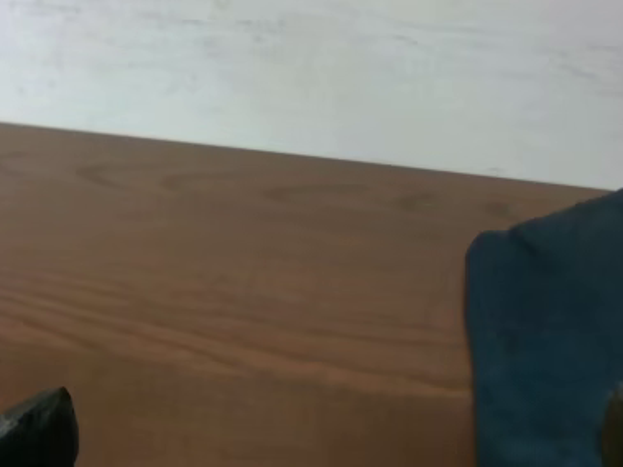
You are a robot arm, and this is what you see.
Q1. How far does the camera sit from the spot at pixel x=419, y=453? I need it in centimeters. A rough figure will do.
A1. Seen from the camera, the spot at pixel x=419, y=453 lies at a depth of 28 centimeters.

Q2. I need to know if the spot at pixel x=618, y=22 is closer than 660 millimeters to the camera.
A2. Yes.

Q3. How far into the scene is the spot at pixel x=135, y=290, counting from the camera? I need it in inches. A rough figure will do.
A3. Looking through the camera, the spot at pixel x=135, y=290 is about 15 inches away.

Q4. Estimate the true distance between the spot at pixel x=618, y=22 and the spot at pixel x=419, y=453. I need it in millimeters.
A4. The spot at pixel x=618, y=22 and the spot at pixel x=419, y=453 are 456 millimeters apart.

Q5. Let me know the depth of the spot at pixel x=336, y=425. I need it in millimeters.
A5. The spot at pixel x=336, y=425 lies at roughly 296 millimeters from the camera.

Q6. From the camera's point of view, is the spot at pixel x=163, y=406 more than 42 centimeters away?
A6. No.

